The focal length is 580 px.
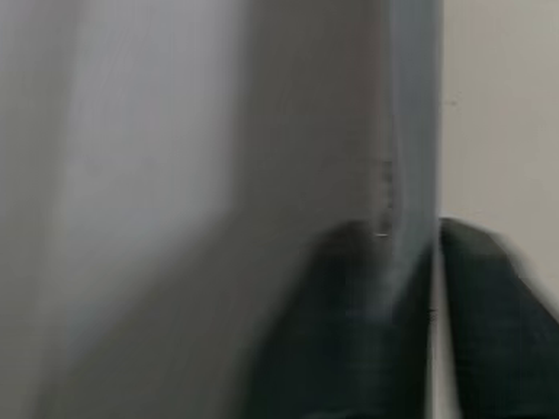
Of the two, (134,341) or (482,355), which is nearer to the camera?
(482,355)

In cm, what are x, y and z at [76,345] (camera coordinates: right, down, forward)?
(-3.3, 2.2, 9.8)

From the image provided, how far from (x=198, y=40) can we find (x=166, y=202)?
0.03m

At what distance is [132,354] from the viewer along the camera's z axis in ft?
0.32

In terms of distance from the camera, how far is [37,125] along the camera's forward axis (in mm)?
107

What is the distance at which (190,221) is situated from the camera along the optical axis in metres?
0.10

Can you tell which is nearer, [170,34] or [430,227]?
[430,227]

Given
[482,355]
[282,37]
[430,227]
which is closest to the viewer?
[482,355]

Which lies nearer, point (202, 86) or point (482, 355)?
point (482, 355)

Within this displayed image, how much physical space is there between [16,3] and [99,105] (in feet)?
0.08

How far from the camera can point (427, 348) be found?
8.0 centimetres

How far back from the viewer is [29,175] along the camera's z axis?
0.343 feet

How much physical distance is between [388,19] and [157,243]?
0.193 feet

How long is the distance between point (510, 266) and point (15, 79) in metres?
0.09

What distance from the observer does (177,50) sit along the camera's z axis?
110 millimetres

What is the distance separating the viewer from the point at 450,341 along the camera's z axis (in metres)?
0.07

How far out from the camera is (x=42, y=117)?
4.22 inches

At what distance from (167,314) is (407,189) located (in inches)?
1.79

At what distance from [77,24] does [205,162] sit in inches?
1.44

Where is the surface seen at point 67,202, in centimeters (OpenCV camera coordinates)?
(-3.7, -0.1, 10.4)

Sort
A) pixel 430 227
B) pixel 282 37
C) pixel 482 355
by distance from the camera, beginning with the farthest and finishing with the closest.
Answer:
pixel 282 37 → pixel 430 227 → pixel 482 355

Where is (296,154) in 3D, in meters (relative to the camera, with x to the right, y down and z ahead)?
(0.003, -0.010, 0.105)

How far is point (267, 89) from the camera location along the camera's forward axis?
0.11 metres
